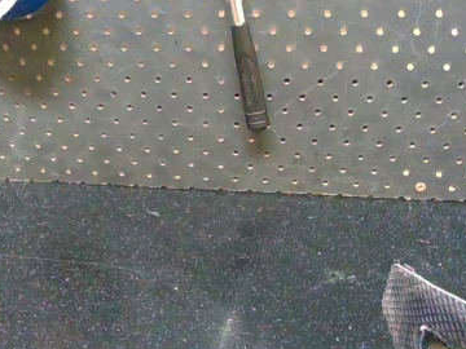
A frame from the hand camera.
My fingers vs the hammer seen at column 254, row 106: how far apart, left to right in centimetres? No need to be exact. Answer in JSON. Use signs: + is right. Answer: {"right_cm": 5}
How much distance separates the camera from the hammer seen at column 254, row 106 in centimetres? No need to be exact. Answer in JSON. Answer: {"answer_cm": 34}
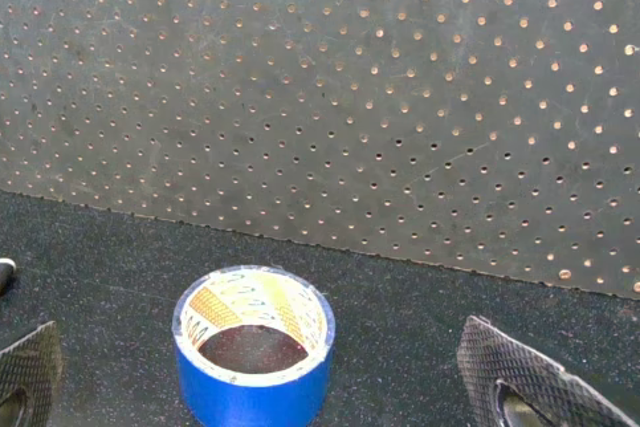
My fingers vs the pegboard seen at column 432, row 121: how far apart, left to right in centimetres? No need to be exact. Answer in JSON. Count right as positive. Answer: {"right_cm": 12}
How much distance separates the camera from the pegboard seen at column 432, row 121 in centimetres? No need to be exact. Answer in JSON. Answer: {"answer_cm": 32}
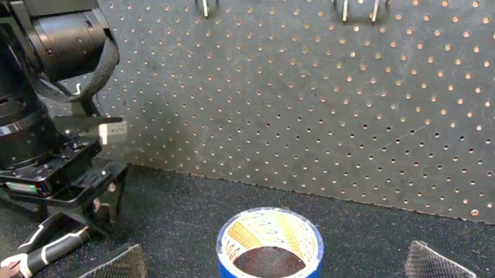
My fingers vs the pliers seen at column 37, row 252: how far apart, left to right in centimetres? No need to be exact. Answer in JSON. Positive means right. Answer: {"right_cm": -24}
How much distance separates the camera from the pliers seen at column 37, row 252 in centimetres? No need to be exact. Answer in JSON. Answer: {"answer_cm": 28}
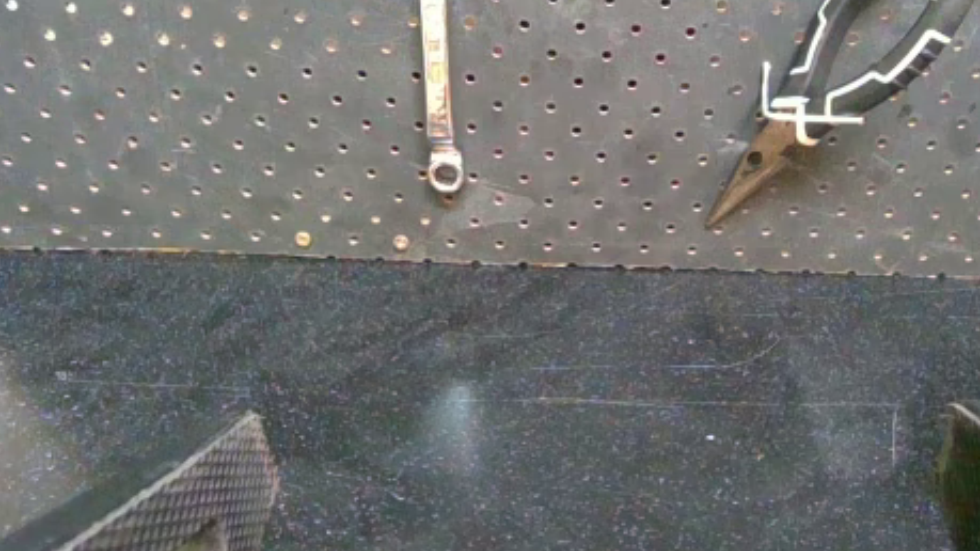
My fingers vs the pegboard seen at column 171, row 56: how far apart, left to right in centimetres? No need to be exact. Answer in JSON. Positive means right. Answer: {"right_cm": -21}
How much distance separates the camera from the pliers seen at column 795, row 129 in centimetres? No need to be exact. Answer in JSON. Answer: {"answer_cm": 32}
